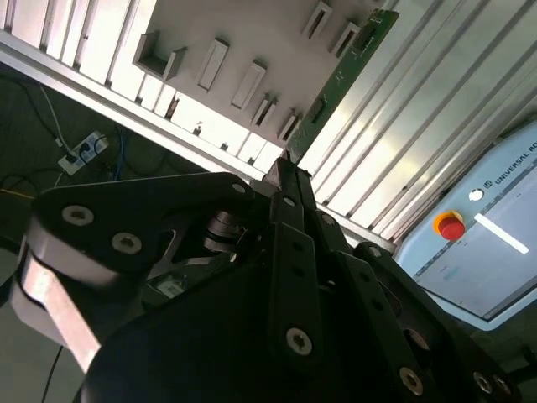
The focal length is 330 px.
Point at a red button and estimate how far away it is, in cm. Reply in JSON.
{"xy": [451, 228], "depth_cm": 41.5}
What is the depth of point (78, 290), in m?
0.070
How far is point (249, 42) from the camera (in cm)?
36.3
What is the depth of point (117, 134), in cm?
131.2
